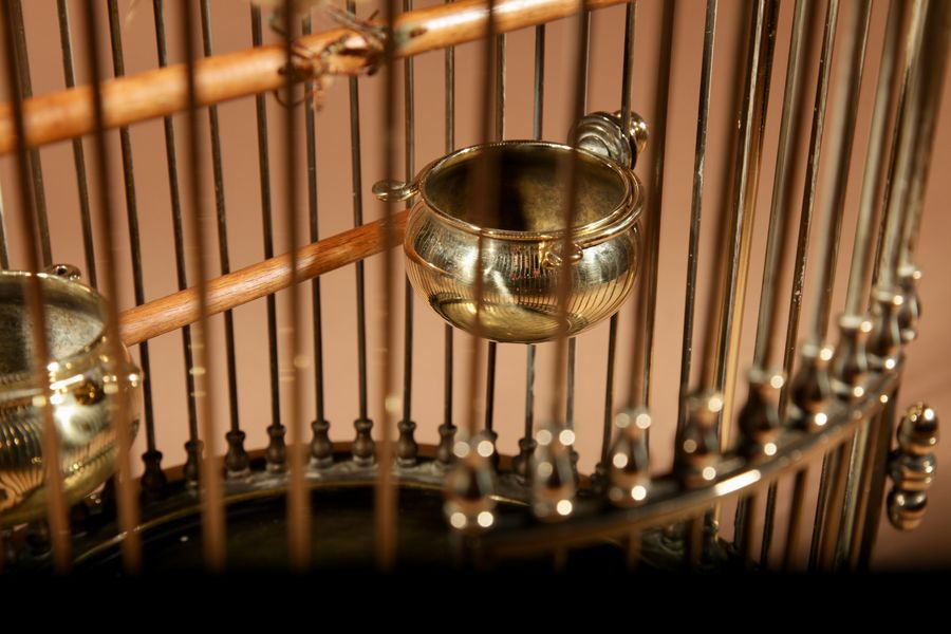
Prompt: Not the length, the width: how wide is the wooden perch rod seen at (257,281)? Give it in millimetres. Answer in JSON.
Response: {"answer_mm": 7}

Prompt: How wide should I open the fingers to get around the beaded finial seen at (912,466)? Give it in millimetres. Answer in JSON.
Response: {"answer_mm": 8}

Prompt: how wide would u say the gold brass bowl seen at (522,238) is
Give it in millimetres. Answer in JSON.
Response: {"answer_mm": 45}

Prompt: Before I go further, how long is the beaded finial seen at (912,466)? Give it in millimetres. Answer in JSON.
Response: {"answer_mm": 22}

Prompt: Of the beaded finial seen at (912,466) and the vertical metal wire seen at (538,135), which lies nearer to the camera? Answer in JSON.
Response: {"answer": "beaded finial"}

